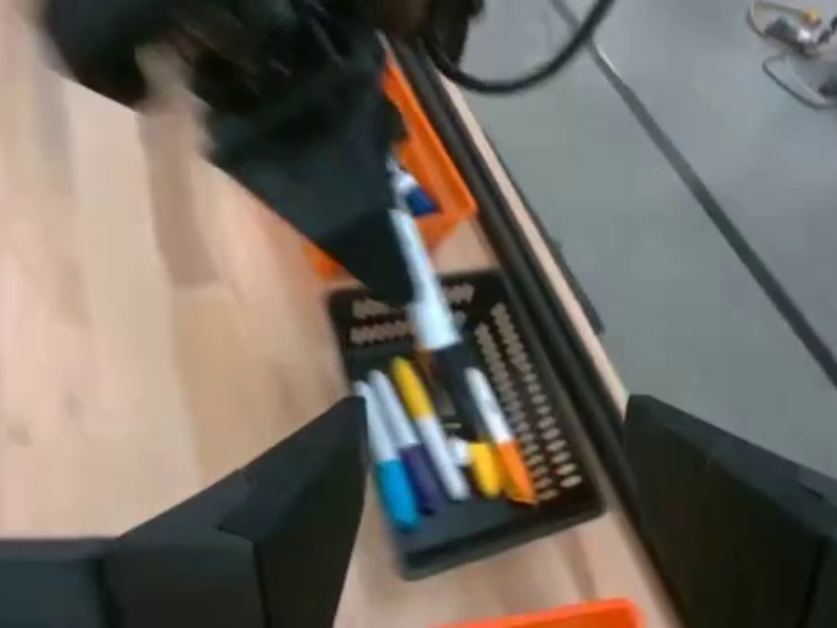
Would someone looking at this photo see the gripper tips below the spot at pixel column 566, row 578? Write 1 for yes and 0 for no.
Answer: 0.
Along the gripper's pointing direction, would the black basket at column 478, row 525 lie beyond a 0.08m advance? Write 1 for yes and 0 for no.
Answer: 1
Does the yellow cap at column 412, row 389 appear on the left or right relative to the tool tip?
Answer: The yellow cap at column 412, row 389? left.
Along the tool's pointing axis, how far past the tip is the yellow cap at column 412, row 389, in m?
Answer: Something like 0.208m.
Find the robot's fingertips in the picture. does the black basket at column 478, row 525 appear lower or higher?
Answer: In the picture, the black basket at column 478, row 525 appears lower than the robot's fingertips.
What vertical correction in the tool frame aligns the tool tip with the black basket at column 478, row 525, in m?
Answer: You need 0.165m down.
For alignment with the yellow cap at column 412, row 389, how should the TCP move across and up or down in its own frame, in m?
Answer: You'd move 0.030m left and 0.105m down.
